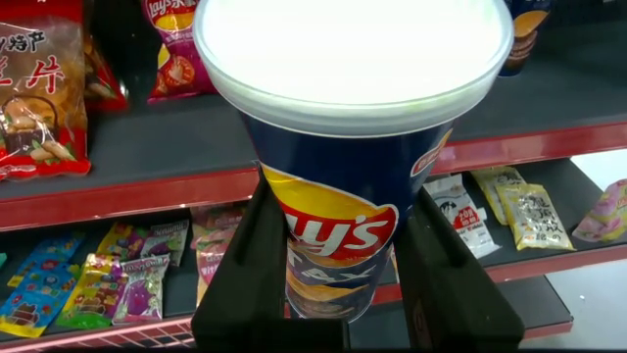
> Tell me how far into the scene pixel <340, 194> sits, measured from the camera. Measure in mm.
71
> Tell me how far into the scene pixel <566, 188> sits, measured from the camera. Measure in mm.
862
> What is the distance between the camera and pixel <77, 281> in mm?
724
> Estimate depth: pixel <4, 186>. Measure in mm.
378
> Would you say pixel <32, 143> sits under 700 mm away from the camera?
yes
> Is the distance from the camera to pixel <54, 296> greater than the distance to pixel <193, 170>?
yes
